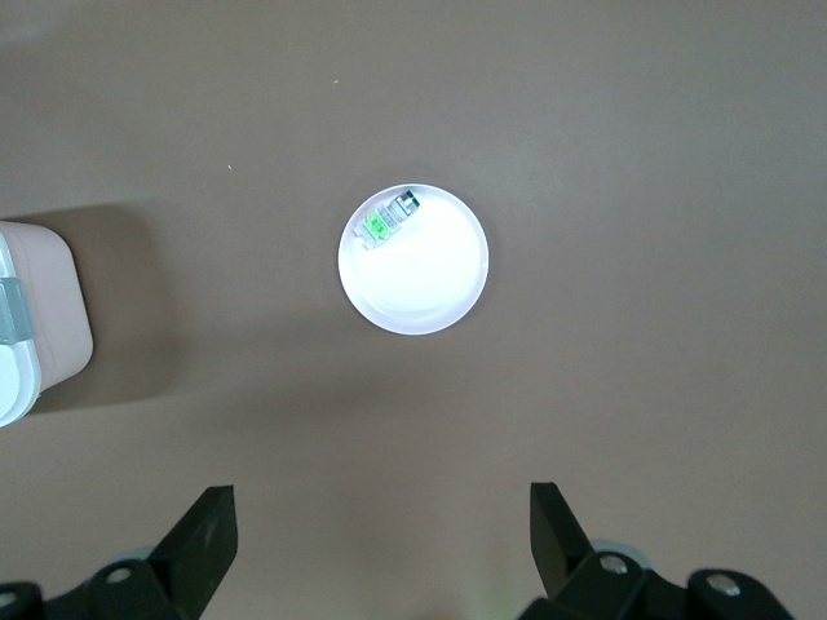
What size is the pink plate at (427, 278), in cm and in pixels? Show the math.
True size ≈ 18.7 cm
Edge pixels: (337, 259), (489, 259)
Size in pixels = 489 − 337 = 152 px
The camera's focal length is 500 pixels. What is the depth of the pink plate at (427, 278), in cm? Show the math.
Distance = focal length × true size / size in pixels = 500 × 18.7 / 152 = 61.5 cm
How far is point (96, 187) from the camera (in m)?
0.626
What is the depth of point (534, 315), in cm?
63.9
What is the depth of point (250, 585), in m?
0.703
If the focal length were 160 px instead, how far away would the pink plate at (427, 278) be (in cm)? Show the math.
Distance = focal length × true size / size in pixels = 160 × 18.7 / 152 = 19.7 cm
